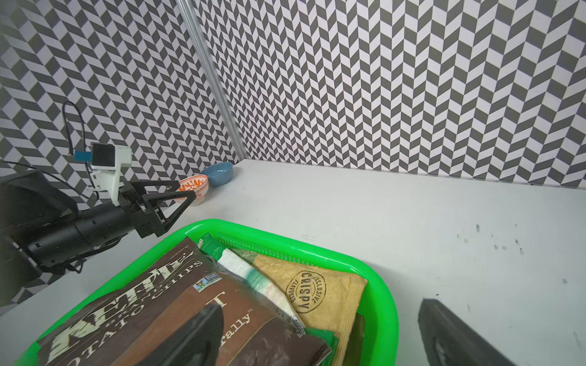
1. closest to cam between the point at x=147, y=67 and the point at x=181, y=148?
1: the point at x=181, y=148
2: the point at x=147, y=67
2
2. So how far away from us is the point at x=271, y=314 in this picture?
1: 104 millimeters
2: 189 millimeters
2
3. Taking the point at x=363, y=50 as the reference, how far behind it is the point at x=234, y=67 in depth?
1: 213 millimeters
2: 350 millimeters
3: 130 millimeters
1
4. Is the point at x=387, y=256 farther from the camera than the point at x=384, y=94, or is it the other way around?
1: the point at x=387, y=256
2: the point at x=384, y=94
2
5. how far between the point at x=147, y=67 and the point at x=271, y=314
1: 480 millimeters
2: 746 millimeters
2
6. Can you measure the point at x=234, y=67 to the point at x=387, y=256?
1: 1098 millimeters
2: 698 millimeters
2
